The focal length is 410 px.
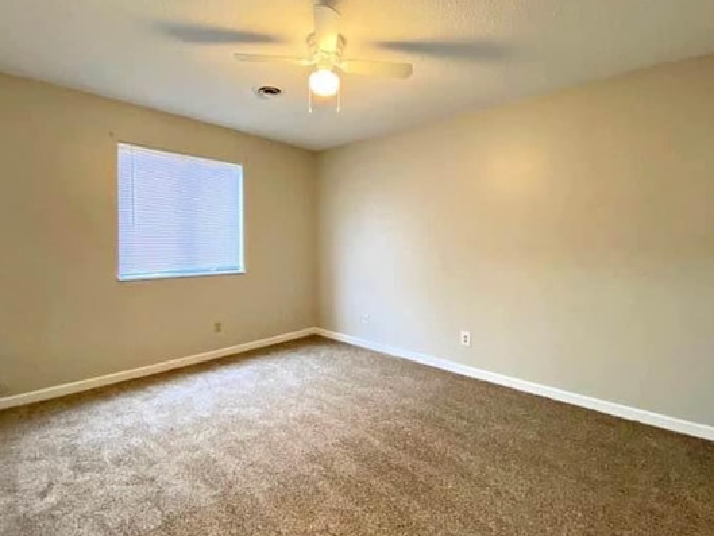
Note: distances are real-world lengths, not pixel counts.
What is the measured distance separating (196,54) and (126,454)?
7.77 feet

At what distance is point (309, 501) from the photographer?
6.30 ft

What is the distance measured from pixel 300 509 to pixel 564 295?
7.83 feet

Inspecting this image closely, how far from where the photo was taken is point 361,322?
4636 millimetres

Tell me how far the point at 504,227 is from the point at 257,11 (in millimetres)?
2428

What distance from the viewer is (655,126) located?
266 cm

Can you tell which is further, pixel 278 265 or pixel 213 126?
pixel 278 265

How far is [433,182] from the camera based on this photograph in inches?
152

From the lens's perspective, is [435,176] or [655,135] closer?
[655,135]

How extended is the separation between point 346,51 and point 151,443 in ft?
8.49

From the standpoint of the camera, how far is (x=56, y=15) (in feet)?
6.63

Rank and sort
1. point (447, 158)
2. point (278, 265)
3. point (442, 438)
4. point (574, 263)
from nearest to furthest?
point (442, 438)
point (574, 263)
point (447, 158)
point (278, 265)

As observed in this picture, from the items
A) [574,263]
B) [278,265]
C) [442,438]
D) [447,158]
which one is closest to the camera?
[442,438]

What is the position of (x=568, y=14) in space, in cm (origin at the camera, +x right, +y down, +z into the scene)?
(107, -128, 204)

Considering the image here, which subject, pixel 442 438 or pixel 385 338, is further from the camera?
pixel 385 338

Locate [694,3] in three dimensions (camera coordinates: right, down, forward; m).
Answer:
(1.61, -1.27, 1.95)

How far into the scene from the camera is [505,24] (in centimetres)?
214

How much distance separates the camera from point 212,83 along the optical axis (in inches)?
113

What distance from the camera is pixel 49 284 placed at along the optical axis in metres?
3.00

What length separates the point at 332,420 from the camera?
2.75 meters

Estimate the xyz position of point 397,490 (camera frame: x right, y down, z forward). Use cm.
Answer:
(19, 106, 201)

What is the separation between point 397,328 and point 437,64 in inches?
101

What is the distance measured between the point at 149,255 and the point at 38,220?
0.87 metres
